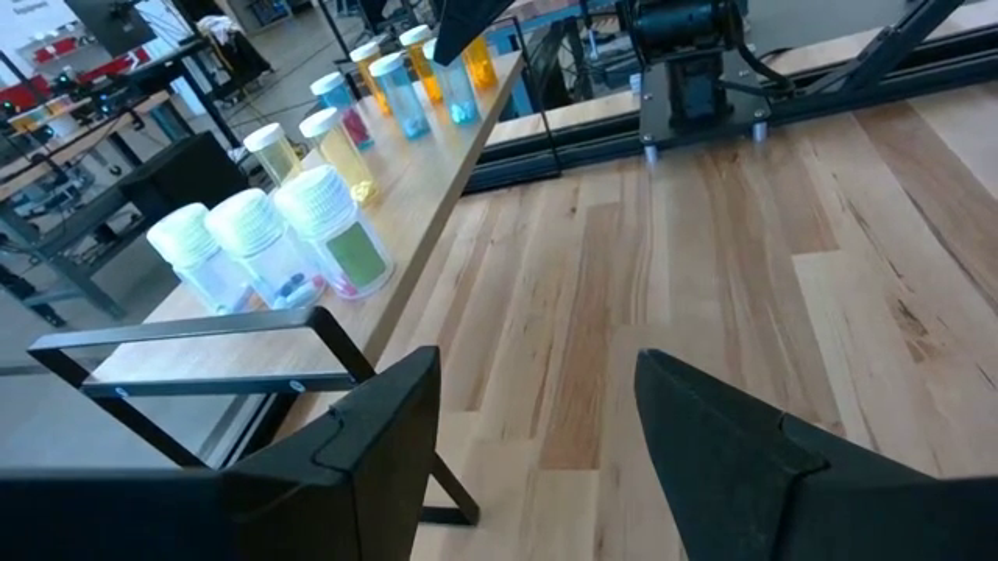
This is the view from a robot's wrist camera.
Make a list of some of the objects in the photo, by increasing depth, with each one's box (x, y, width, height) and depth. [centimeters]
1. clear plastic jar: [274, 165, 121, 134]; 22.5 cm
2. clear plastic jar: [206, 189, 121, 121]; 24.2 cm
3. clear plastic jar: [147, 203, 106, 112]; 25.5 cm
4. black metal frame: [28, 307, 452, 218]; 27.4 cm
5. clear plastic jar: [299, 108, 78, 98]; 31.5 cm
6. clear plastic jar: [243, 123, 58, 62]; 33.5 cm
7. wooden shelf: [89, 53, 433, 379]; 33.6 cm
8. clear plastic jar: [370, 53, 59, 87]; 37.9 cm
9. clear plastic jar: [423, 39, 56, 86]; 39.8 cm
10. clear plastic jar: [310, 72, 64, 79]; 40.2 cm
11. clear plastic jar: [399, 25, 44, 79]; 41.7 cm
12. yellow bottle: [462, 36, 35, 53]; 44.0 cm
13. clear plastic jar: [349, 41, 42, 74]; 44.7 cm
14. black metal frame: [465, 25, 533, 168]; 47.3 cm

